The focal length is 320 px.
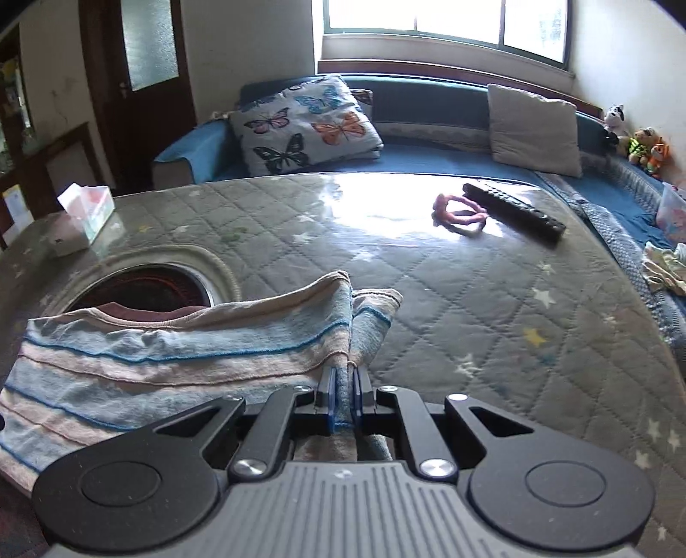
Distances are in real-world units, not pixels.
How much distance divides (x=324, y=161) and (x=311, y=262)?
3.670ft

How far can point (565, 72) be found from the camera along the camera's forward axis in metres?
1.65

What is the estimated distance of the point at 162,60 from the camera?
1.53 m

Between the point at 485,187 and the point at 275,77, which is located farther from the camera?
the point at 275,77

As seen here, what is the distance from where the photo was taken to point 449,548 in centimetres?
3.5

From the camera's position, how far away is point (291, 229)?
369 millimetres

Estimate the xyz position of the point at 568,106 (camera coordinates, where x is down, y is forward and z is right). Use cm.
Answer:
(-109.6, 124.0, 130.3)

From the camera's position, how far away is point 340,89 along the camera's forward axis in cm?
131.2

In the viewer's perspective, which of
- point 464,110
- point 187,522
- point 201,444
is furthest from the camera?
point 464,110

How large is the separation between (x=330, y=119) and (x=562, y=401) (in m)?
1.41

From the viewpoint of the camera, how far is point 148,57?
4.910ft

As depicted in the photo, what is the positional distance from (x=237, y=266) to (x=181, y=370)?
0.15 meters

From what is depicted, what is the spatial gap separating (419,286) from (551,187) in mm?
1439

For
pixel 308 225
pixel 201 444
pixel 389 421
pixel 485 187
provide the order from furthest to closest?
pixel 485 187 → pixel 308 225 → pixel 389 421 → pixel 201 444

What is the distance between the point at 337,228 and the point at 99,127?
95.70 inches

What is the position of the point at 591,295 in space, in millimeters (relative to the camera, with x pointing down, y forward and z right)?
(-1, 276, 279)

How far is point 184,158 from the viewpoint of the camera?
40.75 inches

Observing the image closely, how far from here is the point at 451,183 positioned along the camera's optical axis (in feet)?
1.50

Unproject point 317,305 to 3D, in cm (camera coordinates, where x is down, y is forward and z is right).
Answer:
(0.6, 20.2, -1.6)

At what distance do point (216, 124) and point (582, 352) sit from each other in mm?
1629

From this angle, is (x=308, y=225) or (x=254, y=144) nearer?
(x=308, y=225)

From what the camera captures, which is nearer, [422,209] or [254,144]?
[422,209]

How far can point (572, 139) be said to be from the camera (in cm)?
130.5
